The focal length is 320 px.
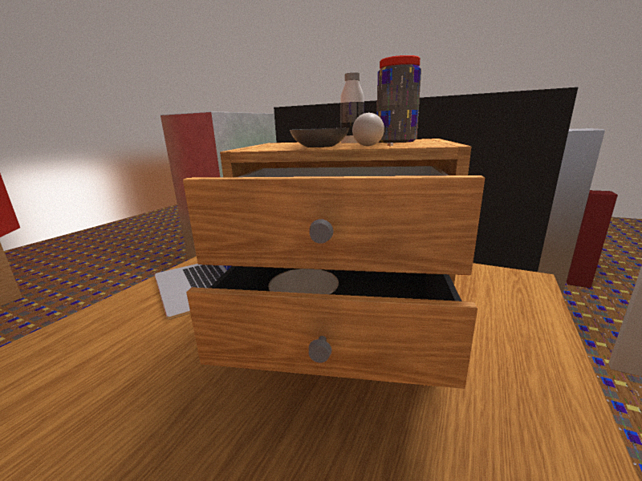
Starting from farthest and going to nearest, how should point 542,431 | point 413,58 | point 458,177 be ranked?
point 413,58 → point 542,431 → point 458,177

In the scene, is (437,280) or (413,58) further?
(413,58)

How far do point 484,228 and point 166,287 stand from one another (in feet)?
3.988

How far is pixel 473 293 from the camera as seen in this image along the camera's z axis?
2.941ft

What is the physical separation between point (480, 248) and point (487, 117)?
1.712 feet

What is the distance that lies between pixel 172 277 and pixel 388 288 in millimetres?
736

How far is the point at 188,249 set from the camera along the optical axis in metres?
2.690

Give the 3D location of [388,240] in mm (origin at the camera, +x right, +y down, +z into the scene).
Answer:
(79, 0, 373)

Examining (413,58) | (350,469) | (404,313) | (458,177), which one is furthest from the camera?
(413,58)

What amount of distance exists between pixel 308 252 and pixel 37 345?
2.506 ft

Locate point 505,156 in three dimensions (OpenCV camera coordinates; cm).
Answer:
(70.1, -31.8, 120.5)

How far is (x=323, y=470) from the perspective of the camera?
449mm

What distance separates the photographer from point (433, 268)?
1.233 feet

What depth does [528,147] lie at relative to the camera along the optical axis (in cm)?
116.5

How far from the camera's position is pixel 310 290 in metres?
0.615

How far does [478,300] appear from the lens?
0.863 meters

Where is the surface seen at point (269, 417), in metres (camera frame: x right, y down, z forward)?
(-0.087, 0.298, 0.536)

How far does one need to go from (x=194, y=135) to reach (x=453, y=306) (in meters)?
2.325

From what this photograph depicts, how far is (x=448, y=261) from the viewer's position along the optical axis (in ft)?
1.214

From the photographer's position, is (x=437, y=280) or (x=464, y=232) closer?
(x=464, y=232)

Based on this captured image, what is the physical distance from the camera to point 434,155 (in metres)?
0.484

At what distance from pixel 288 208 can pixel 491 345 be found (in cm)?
57.8
